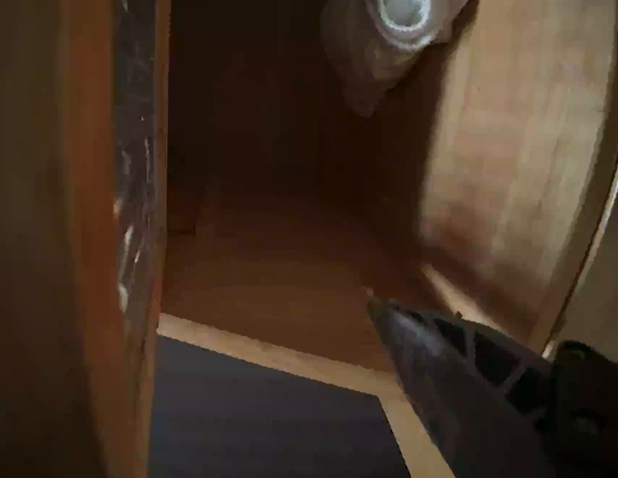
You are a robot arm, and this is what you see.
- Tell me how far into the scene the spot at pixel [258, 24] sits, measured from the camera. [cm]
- 37.3 centimetres
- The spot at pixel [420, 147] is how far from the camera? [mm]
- 224 millimetres
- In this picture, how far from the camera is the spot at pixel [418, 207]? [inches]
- 8.9 inches
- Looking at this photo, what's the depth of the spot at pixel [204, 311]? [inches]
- 6.6 inches
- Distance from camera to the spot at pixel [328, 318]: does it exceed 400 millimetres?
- no
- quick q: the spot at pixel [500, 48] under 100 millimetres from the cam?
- no
